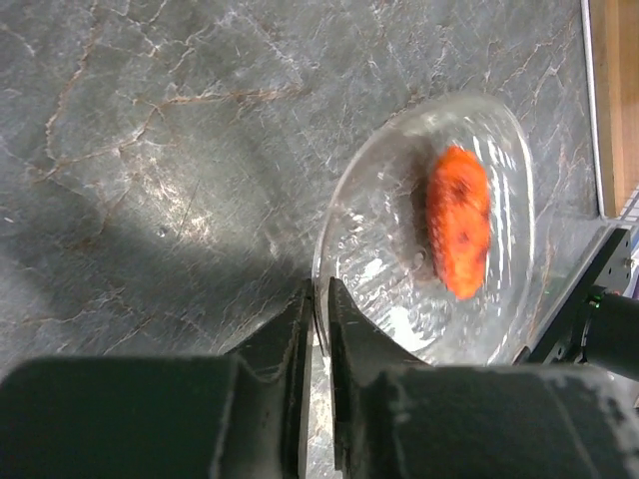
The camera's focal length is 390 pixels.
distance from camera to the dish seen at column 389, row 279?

Approximately 18.1 centimetres.

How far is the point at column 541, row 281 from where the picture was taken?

Approximately 28.5 centimetres.

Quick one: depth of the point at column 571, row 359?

Approximately 31.5 centimetres.

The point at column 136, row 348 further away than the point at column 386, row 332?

No.

